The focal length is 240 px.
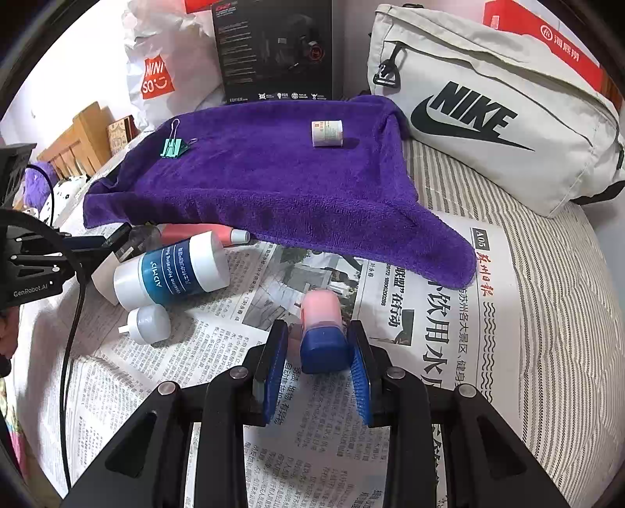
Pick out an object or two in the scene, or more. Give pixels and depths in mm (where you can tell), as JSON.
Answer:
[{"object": "blue cap", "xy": [322, 332], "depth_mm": 97}, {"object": "pink tube", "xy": [185, 231], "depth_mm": 163}, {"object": "small white cap", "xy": [149, 324], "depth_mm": 112}, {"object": "Nike bag", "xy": [500, 106]}]

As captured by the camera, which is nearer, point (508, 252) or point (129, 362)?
point (129, 362)

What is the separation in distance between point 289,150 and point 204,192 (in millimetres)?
125

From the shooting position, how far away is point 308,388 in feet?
0.360

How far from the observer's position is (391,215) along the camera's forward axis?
12.7 centimetres

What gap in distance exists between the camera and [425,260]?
0.442 ft

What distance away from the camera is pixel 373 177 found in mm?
198

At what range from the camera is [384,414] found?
0.201 feet

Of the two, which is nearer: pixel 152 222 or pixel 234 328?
pixel 234 328

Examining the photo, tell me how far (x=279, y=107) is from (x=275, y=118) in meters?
0.018

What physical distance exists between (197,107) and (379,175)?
15.58 inches

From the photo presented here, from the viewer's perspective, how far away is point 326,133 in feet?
0.719

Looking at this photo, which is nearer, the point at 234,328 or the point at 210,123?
the point at 234,328

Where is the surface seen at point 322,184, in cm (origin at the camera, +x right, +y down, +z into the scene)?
(0.4, -6.9, 19.7)

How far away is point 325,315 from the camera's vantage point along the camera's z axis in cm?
10.7

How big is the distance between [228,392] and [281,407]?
0.164ft

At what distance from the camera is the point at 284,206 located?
0.140 meters

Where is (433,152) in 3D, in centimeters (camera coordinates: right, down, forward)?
(14.2, -13.8, 24.7)
